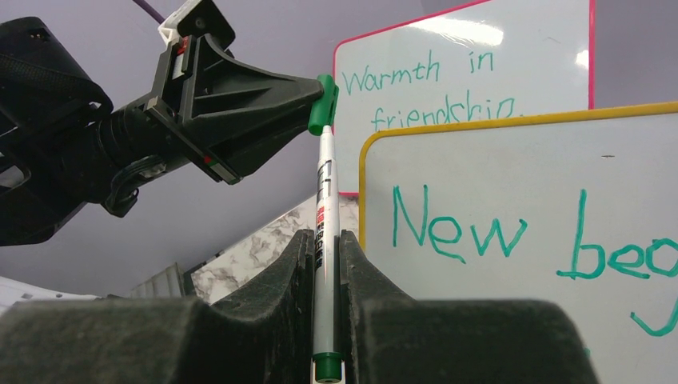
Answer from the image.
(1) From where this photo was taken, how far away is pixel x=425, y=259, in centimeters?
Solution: Around 26.9 centimeters.
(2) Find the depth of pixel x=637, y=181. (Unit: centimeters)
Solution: Around 19.1 centimeters.
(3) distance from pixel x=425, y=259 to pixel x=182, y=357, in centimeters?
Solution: Around 25.1 centimeters.
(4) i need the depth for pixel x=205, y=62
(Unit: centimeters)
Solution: Around 24.4 centimeters.
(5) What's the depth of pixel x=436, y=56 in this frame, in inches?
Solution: Around 22.1 inches.
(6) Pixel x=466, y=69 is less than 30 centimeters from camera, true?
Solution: Nope.
